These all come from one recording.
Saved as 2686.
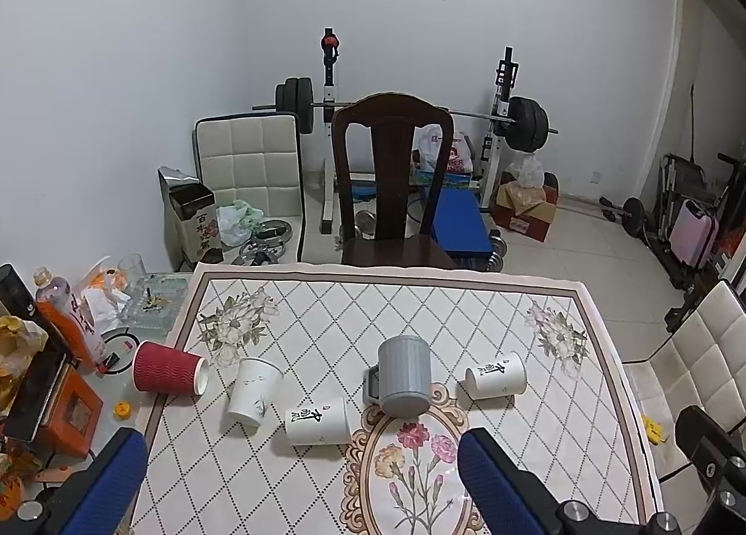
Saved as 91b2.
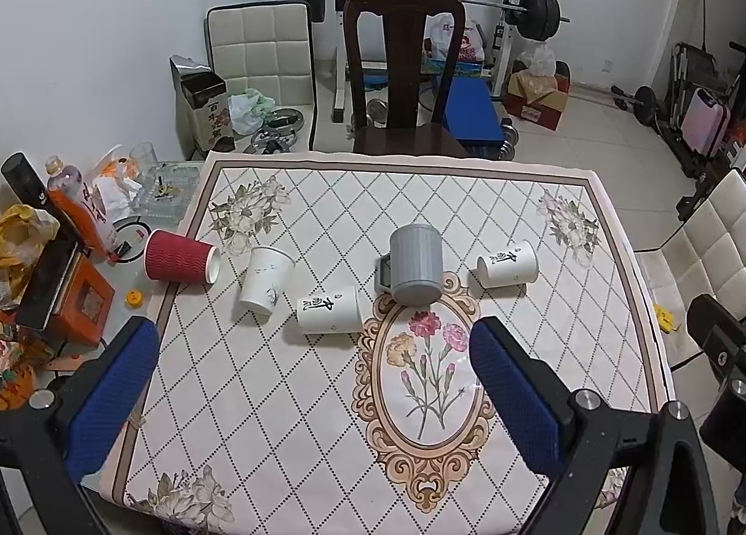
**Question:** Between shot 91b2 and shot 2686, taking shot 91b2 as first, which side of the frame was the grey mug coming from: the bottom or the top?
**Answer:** the top

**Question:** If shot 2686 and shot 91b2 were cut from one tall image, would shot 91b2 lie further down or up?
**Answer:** down

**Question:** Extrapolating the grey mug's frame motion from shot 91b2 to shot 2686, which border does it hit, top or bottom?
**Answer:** bottom

